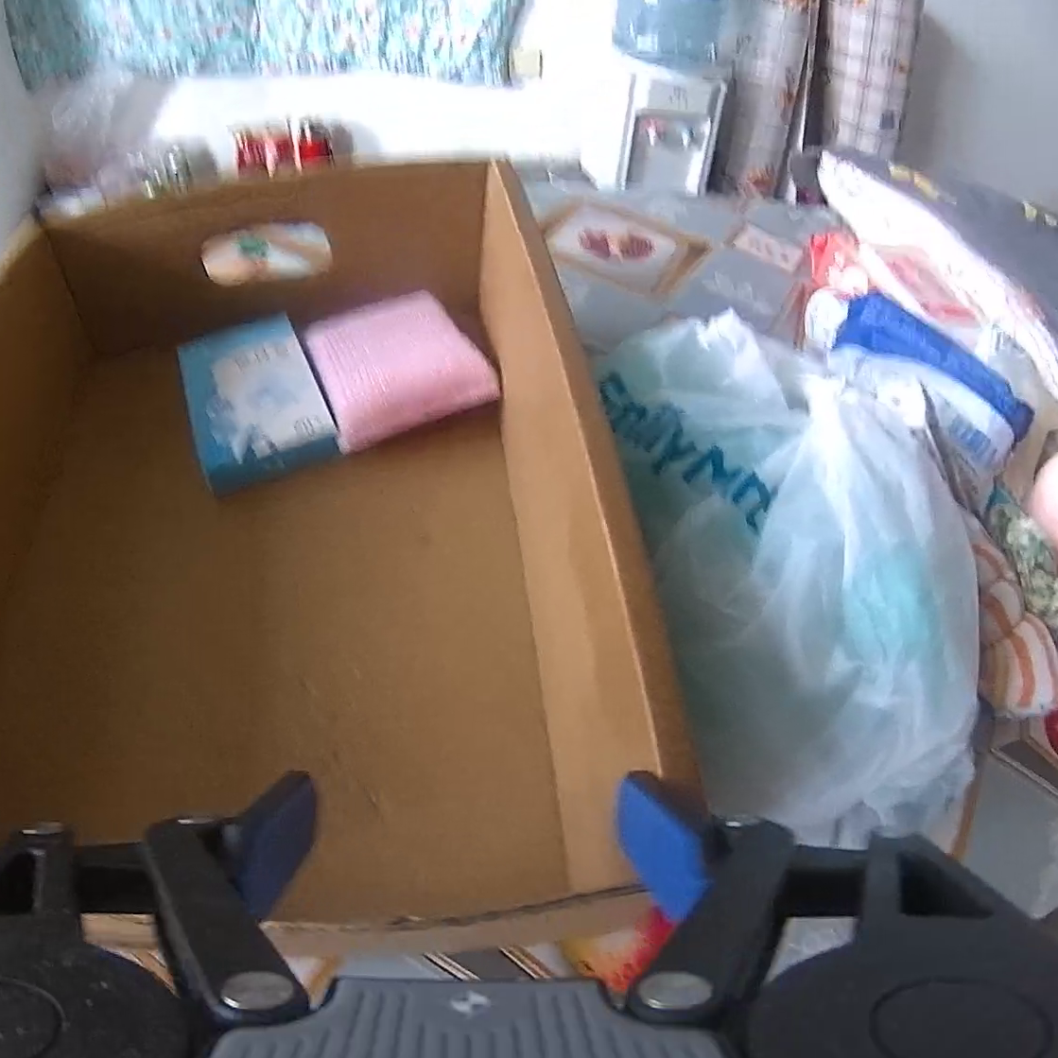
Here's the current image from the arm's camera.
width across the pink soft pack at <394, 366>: 7.9 centimetres
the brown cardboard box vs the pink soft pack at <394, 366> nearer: the brown cardboard box
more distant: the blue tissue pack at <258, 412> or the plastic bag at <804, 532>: the blue tissue pack
